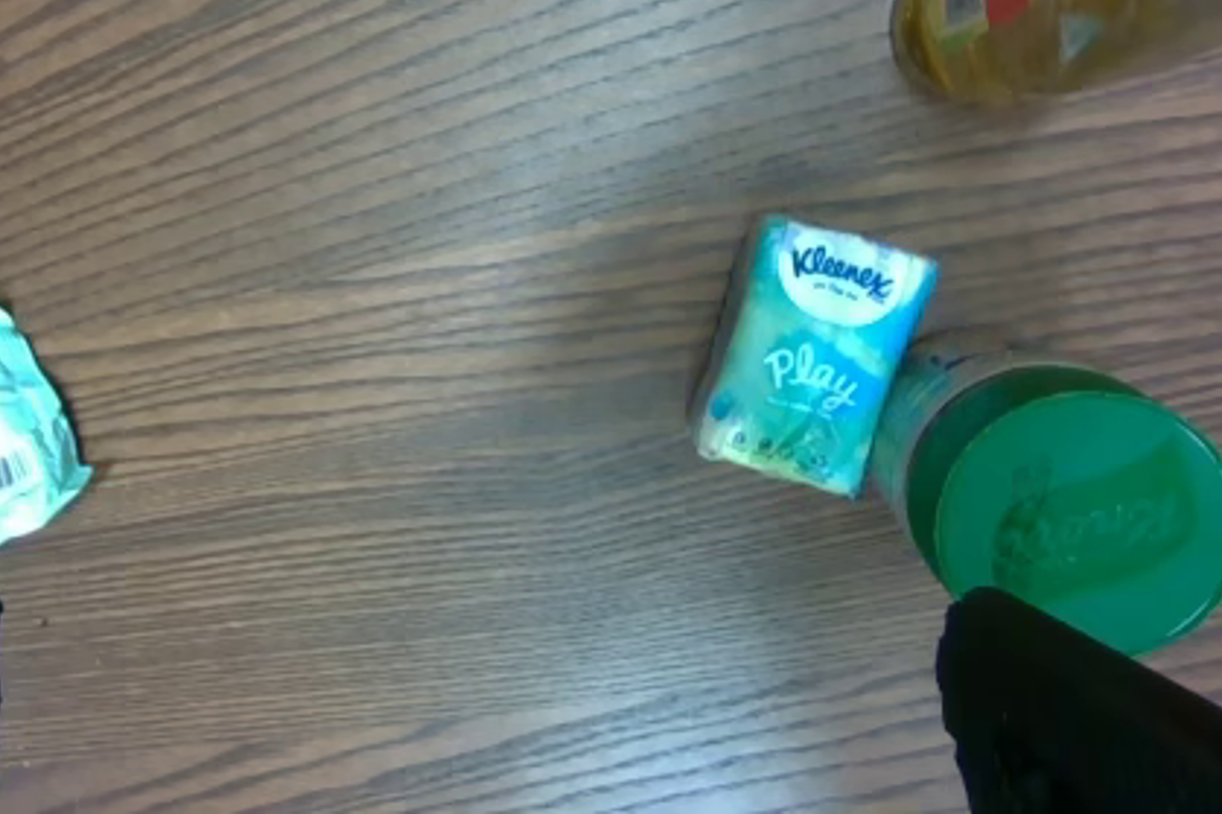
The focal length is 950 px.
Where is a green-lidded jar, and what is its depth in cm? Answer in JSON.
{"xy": [1060, 488], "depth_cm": 21.4}
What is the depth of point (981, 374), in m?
0.243
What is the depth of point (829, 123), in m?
0.289
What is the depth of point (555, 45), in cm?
30.0
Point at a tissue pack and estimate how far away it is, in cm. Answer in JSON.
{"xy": [826, 299], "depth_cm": 26.6}
